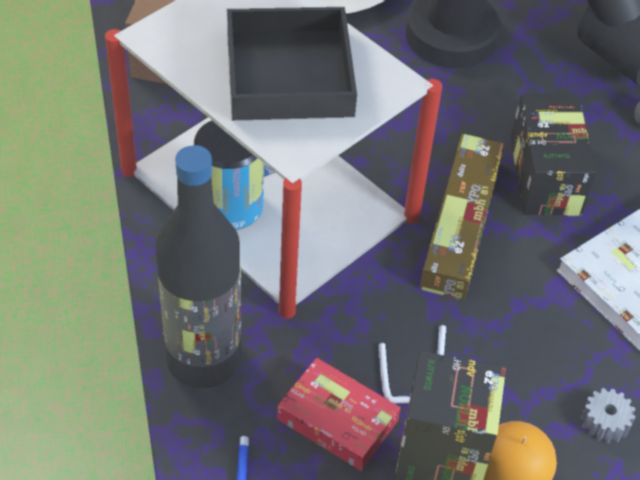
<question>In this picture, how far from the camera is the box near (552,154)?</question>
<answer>Around 1.35 m.</answer>
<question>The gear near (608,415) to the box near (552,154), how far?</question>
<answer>Around 0.30 m, point to point.</answer>
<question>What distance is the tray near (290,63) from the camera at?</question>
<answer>The tray near (290,63) sits about 1.23 m away.</answer>
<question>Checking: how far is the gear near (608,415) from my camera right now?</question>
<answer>That's 1.21 m.</answer>
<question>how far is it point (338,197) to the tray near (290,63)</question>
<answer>Estimated: 0.21 m.</answer>
